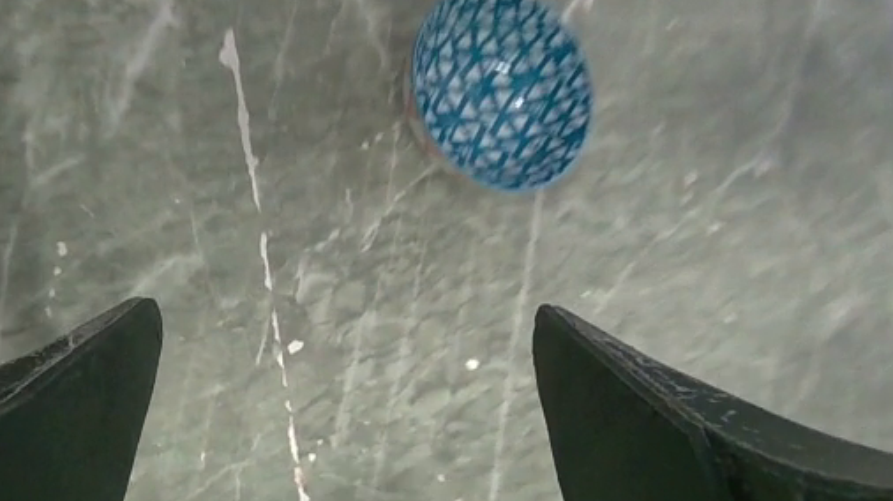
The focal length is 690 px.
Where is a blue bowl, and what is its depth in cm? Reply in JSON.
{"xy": [502, 87], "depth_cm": 40.5}
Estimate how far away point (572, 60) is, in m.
0.400
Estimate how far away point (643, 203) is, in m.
0.481
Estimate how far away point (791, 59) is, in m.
0.559
